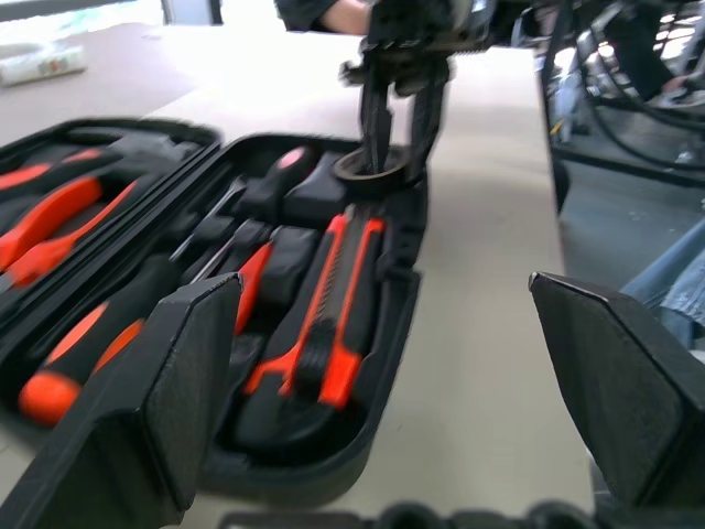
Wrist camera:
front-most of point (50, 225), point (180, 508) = Point (180, 508)
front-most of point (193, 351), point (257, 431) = Point (193, 351)
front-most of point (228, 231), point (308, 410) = Point (308, 410)
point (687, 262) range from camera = 93 centimeters
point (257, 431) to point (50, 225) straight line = 17 centimeters
